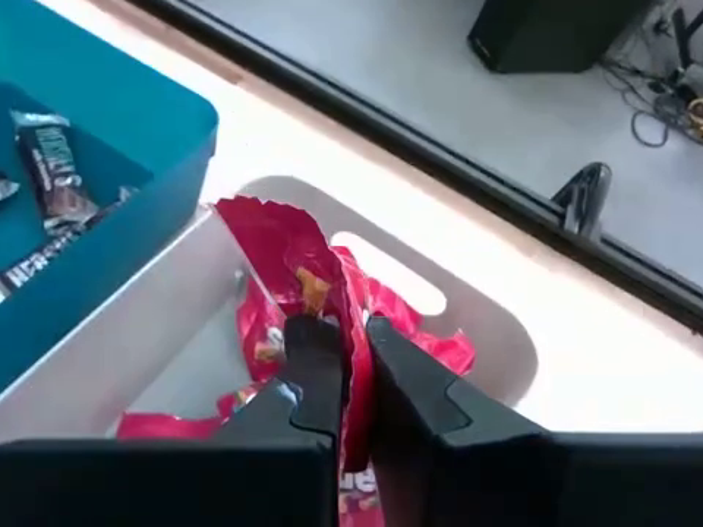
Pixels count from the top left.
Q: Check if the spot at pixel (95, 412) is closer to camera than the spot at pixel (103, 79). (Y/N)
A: Y
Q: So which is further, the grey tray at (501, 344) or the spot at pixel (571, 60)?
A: the spot at pixel (571, 60)
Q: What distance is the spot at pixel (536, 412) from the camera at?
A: ~267 mm
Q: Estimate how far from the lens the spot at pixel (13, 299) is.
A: ~154 mm
